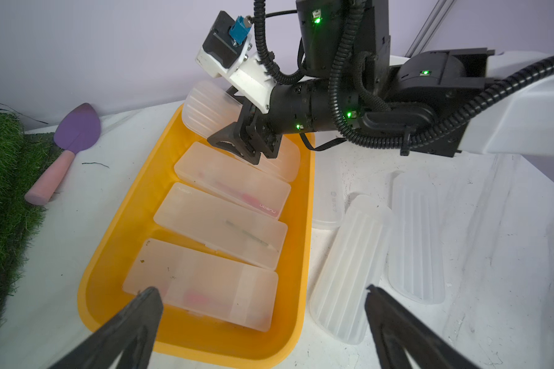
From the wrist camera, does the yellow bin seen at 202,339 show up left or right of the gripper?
left
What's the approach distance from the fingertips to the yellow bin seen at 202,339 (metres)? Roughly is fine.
0.07 metres
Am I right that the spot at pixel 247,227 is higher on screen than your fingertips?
yes
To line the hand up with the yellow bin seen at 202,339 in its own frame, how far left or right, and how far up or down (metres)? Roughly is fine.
left: 0.07 metres and down: 0.16 metres
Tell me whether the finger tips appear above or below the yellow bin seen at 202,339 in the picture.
above
